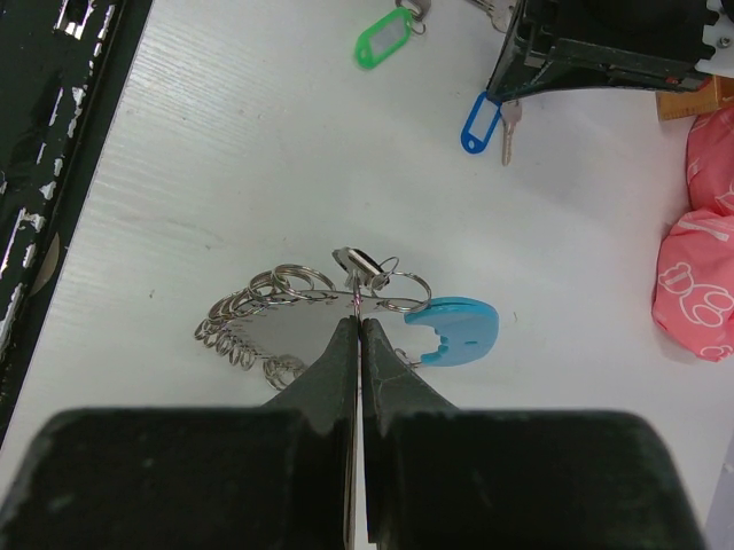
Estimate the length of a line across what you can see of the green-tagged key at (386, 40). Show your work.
Actual size ≈ 2.1 cm
Edge pixels: (374, 24), (395, 51)
Size in the image = √((395 - 374)² + (51 - 24)²) = 34 px
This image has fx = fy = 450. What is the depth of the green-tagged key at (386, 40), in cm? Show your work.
Distance = focal length · actual size / size in the image = 450 · 2.1 / 34 = 27.8 cm
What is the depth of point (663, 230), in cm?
42.9
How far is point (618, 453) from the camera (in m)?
0.032
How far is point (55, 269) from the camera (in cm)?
22.5
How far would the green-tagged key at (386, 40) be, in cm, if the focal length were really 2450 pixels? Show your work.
Distance = focal length · actual size / size in the image = 2450 · 2.1 / 34 = 151.3 cm
